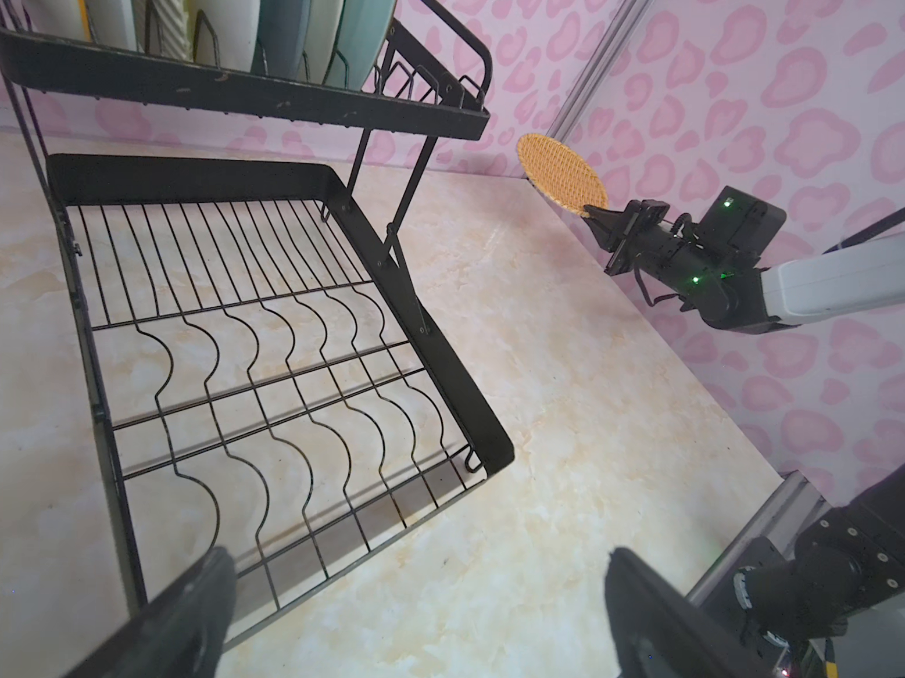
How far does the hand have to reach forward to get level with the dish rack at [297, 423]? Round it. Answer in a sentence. The along-axis distance from the fingertips to the dish rack at [297, 423] works out to 0.23 metres.
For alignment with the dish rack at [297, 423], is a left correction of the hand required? Yes.
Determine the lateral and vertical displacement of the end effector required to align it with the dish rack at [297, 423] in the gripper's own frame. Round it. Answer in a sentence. To center the dish rack at [297, 423] on the tool axis, the gripper moves 0.10 metres to the left and 0.13 metres down.
